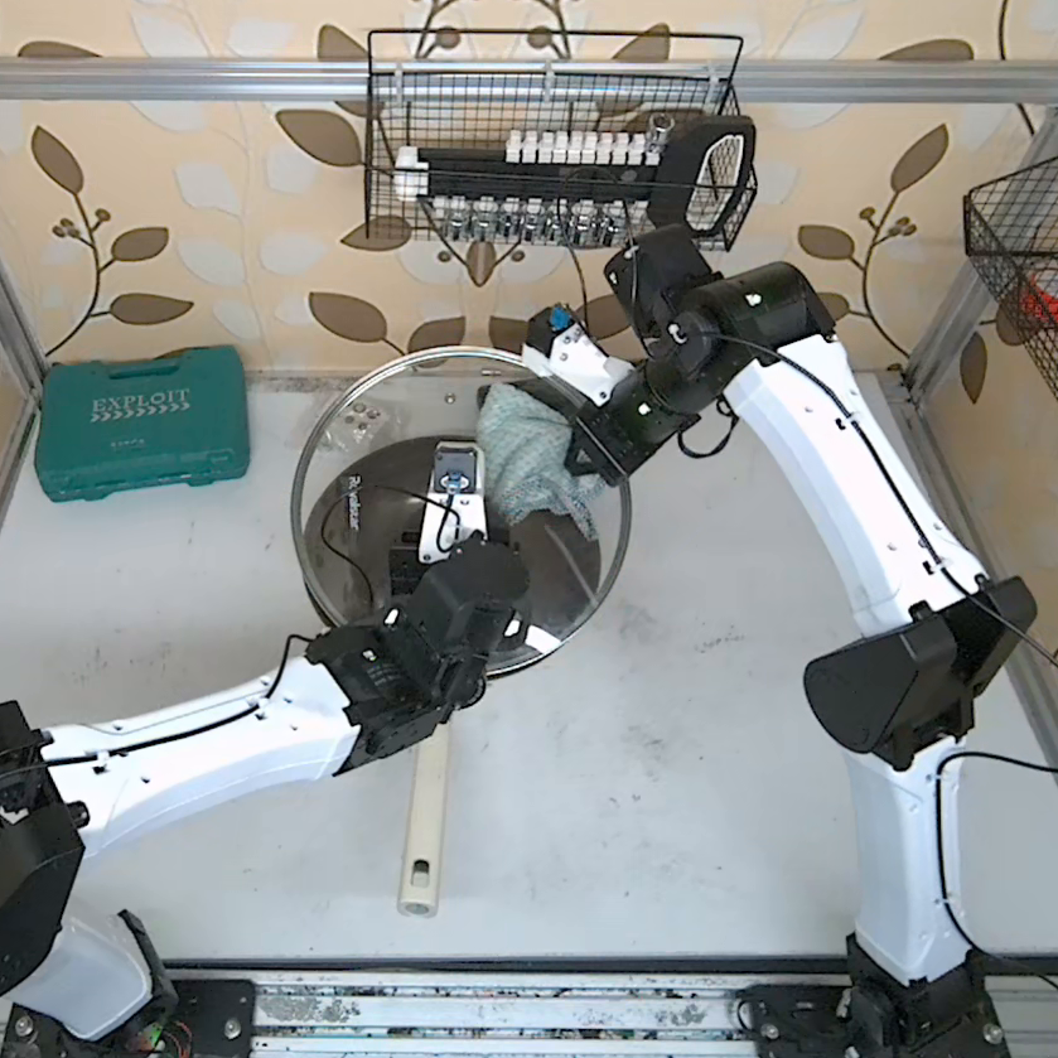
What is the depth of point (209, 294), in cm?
116.9
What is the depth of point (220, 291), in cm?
116.7
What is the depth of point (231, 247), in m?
1.104
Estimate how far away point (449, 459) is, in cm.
66.2
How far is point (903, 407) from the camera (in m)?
1.226
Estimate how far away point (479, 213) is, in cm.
87.6
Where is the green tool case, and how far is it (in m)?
(180, 412), 1.125 m
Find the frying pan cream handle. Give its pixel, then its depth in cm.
(430, 772), 78.9 cm
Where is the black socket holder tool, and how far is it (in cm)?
(684, 177), 85.1 cm
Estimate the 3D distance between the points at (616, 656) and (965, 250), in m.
0.531
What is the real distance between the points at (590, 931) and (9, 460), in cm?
88.9
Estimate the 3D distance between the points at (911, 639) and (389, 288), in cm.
77.3
